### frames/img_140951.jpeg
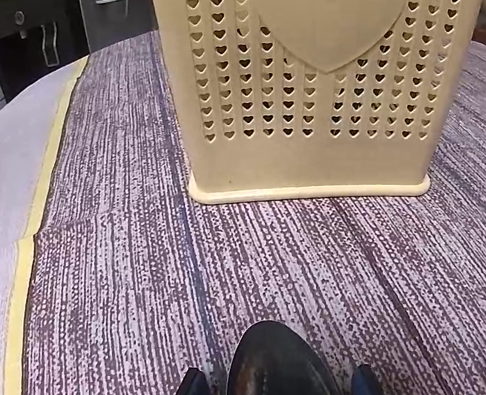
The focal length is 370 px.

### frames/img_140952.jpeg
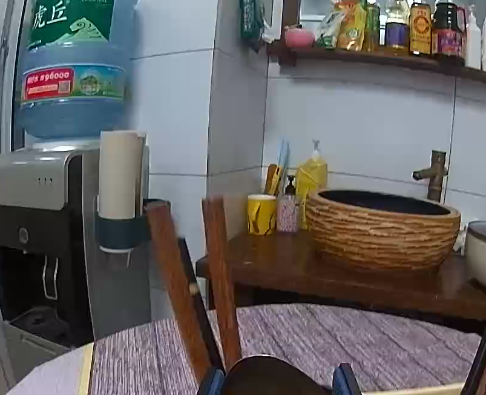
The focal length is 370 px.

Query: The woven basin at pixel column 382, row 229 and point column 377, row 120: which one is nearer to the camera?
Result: woven basin at pixel column 382, row 229
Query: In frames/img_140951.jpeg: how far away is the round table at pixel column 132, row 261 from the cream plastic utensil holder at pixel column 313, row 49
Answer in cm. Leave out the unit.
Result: 12.1
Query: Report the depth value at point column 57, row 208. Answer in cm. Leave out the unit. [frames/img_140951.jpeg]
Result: 20.7
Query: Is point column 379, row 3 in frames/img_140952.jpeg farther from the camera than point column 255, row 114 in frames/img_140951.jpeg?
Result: yes
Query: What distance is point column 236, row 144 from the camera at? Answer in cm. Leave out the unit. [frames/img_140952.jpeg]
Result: 100.2
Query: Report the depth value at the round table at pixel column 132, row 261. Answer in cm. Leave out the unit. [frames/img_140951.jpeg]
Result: 16.7
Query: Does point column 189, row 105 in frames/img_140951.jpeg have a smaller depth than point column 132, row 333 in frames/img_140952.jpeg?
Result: yes
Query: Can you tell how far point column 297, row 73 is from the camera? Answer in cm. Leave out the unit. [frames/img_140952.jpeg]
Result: 114.7
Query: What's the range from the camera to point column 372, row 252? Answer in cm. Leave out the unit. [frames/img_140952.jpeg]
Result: 72.1
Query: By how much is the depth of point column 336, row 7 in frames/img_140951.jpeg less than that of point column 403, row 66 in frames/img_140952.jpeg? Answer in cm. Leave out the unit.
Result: 88.5
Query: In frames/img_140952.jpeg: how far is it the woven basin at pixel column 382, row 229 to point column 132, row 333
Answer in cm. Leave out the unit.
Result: 50.2
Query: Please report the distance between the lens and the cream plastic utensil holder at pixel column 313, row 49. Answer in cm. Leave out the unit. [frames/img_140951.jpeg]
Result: 13.9
